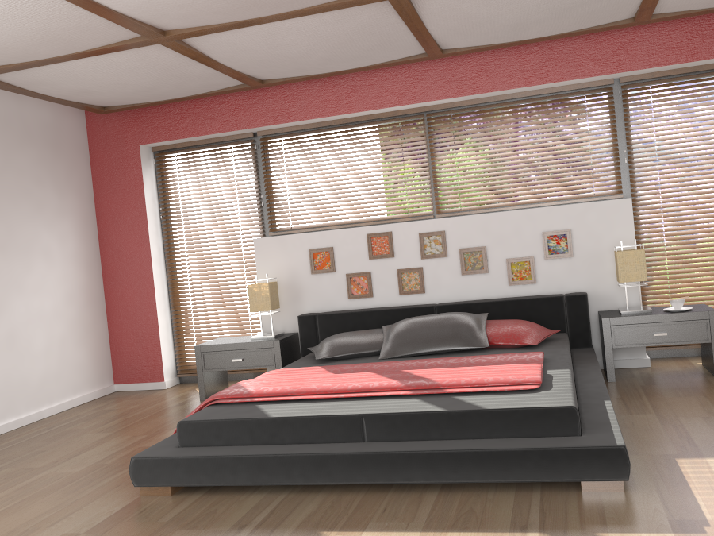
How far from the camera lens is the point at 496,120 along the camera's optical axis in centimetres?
539

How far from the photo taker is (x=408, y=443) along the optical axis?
303 centimetres

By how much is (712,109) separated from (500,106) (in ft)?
4.97

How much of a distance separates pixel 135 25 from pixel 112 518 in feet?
8.23

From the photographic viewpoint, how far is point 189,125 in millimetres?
5918

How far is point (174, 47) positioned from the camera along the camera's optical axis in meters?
4.27

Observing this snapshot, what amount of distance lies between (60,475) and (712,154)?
4.76 metres

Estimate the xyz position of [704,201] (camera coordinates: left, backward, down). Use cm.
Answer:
(-253, -504, -48)

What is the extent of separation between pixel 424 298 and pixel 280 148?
1786 mm

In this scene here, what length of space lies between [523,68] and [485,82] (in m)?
0.29

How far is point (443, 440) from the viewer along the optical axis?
9.91ft

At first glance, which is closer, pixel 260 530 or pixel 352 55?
pixel 260 530

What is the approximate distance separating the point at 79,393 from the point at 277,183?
2.35 metres

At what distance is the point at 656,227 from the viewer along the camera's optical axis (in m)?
5.12

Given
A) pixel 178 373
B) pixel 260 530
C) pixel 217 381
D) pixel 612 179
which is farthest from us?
pixel 178 373

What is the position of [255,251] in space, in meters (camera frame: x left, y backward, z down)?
(0.82, -5.71, -0.14)

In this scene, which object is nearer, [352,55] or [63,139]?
[352,55]

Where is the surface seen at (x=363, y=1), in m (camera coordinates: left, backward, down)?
(-0.04, -3.78, -1.44)

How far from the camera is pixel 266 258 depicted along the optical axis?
5684 millimetres

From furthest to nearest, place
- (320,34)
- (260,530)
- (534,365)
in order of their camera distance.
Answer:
(320,34)
(534,365)
(260,530)

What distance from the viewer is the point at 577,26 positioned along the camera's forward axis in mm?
4614

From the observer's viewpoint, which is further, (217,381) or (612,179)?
(217,381)

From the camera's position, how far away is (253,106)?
18.9ft
